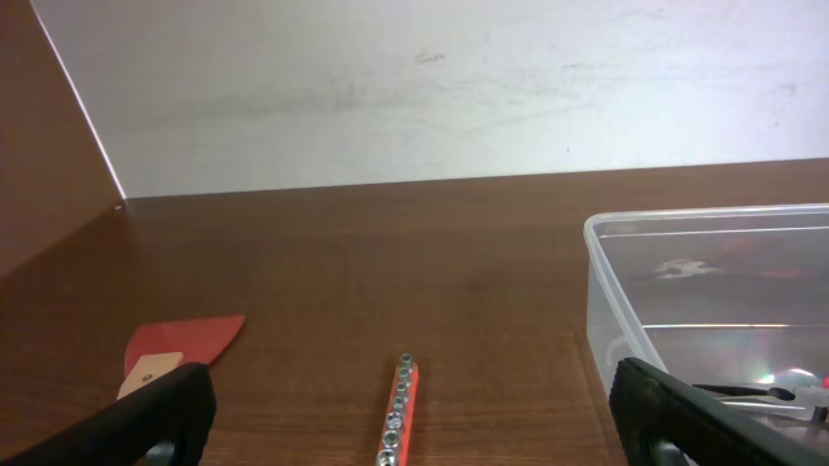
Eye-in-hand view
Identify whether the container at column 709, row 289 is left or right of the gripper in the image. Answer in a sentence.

With the gripper as reference, the container sits to the right.

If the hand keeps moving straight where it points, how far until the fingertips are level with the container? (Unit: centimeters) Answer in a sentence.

Along the gripper's pointing direction, the container lies ahead of the fingertips by 19.6 cm.

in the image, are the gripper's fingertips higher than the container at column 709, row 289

No.

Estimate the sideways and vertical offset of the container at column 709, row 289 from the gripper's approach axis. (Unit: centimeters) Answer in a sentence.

To line the gripper up with the container at column 709, row 289 in its own frame, it should move 22.3 cm right and 10.4 cm down.

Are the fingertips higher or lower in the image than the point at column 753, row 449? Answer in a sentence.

In the image, the fingertips appear higher than the point at column 753, row 449.

